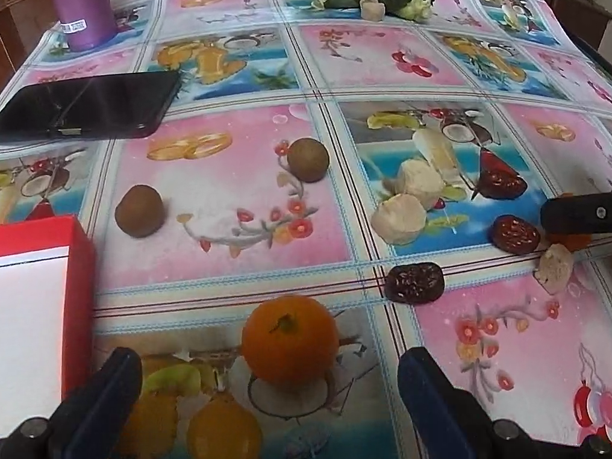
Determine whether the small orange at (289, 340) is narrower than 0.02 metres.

No

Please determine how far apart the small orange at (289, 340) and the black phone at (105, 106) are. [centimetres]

22.2 centimetres

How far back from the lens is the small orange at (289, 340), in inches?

4.8 inches

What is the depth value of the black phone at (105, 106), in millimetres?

240 millimetres

